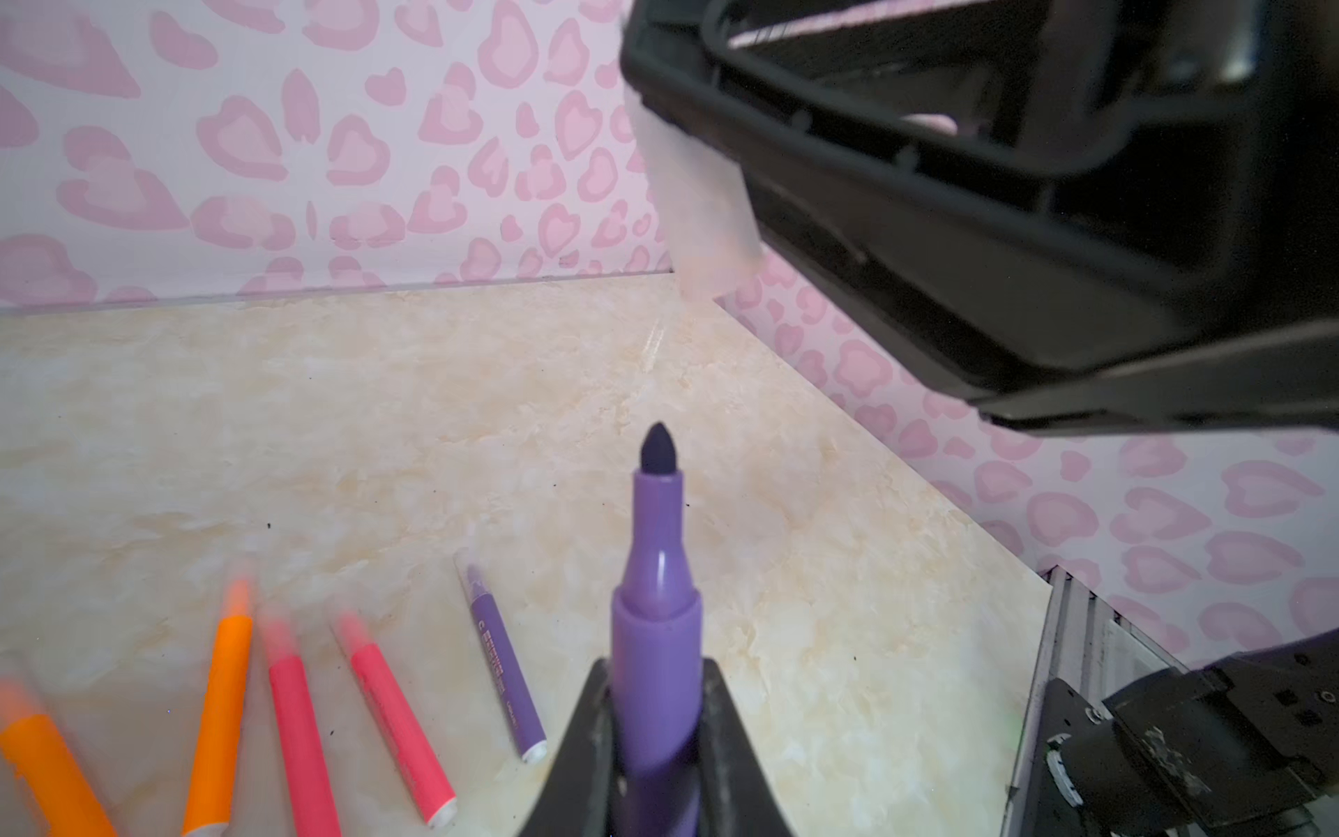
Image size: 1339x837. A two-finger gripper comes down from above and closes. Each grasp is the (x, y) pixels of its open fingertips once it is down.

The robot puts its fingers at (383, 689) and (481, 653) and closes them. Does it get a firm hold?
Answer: No

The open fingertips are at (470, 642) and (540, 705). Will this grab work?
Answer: No

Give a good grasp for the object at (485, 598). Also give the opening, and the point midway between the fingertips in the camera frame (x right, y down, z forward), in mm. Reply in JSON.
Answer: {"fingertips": [[465, 660], [527, 637]], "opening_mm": 41, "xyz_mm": [-101, 141, 307]}

